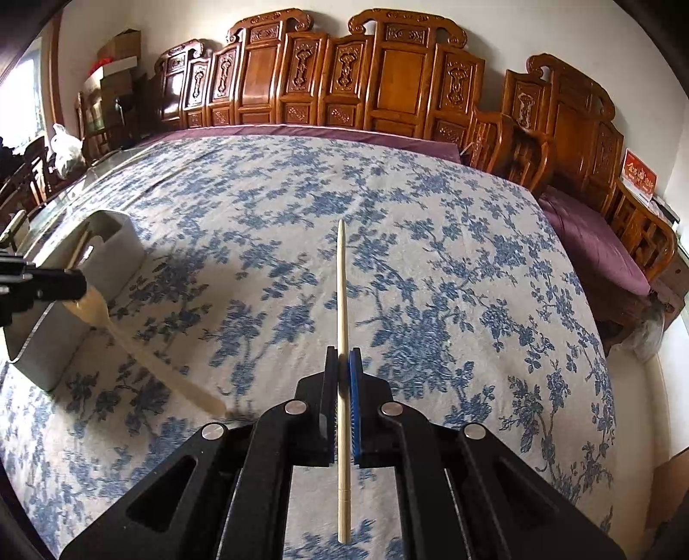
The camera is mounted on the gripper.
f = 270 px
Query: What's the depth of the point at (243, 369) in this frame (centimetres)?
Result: around 16.7 centimetres
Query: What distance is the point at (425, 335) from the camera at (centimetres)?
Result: around 19.4 centimetres
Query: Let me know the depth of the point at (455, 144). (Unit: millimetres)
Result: around 913 millimetres
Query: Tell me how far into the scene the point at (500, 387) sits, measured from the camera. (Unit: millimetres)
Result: around 163 millimetres
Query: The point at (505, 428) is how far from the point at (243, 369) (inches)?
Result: around 7.4 inches
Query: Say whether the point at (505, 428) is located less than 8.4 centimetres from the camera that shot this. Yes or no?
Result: no
